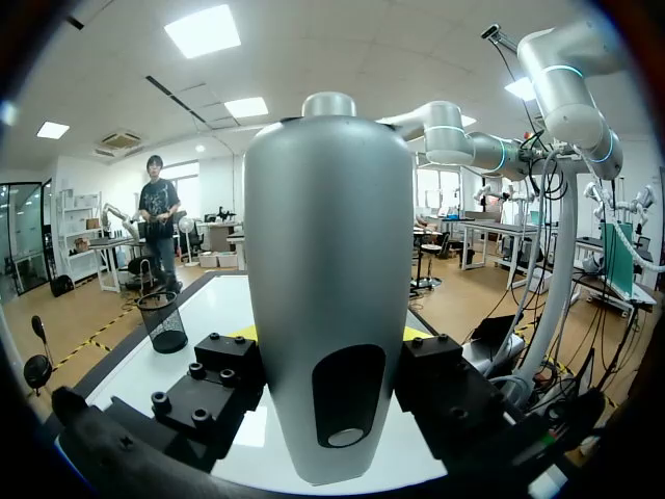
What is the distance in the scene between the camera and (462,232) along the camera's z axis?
4115mm

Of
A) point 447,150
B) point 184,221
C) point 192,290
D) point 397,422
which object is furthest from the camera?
point 184,221

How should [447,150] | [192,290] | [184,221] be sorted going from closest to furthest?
[447,150] → [192,290] → [184,221]

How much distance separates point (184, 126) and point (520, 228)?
5.570m

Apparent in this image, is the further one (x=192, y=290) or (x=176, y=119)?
(x=176, y=119)

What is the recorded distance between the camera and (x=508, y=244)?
2780 millimetres

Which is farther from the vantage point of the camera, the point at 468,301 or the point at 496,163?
the point at 468,301

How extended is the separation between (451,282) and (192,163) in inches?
248.47

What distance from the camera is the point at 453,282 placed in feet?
8.503

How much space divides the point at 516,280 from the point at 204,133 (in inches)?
228.89

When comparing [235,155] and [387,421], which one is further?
[235,155]

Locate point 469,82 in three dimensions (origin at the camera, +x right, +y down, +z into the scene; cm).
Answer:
(175.0, -204.0, 181.3)

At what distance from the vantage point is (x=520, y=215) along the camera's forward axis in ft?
8.383

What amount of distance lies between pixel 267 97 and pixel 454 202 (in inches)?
178.26

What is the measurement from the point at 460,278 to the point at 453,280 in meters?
0.166

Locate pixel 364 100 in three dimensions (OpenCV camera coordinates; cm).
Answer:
(49.2, -215.2, 279.4)

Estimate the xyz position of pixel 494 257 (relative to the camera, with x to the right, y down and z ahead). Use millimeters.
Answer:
(2865, 254, 3103)

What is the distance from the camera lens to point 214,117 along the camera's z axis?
9.367 ft

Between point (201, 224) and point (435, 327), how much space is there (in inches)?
190.60

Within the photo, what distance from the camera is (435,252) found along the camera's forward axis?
8.308ft

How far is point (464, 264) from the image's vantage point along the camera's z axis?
298.7 cm

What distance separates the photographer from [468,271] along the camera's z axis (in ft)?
9.567

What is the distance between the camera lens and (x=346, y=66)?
1892 mm
